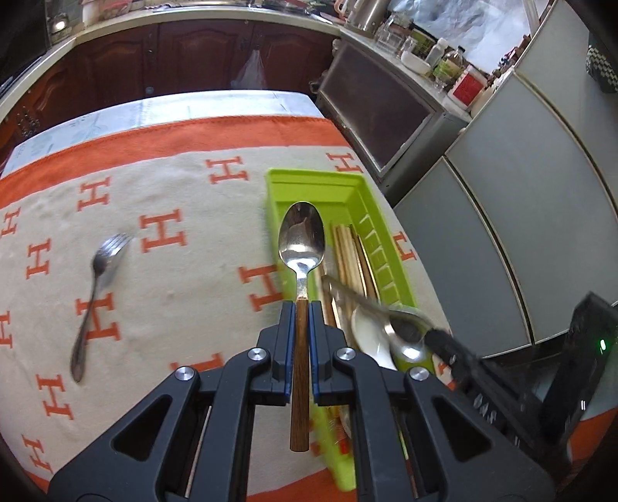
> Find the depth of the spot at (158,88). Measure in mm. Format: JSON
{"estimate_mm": 673}
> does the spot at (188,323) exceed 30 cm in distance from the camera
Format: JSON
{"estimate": false}
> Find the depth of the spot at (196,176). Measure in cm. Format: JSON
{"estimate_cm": 25.1}
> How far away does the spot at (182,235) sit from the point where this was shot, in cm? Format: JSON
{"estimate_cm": 21.4}
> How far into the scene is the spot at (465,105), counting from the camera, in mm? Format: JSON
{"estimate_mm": 543}
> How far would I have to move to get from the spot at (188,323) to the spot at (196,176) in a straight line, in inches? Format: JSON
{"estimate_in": 6.5}
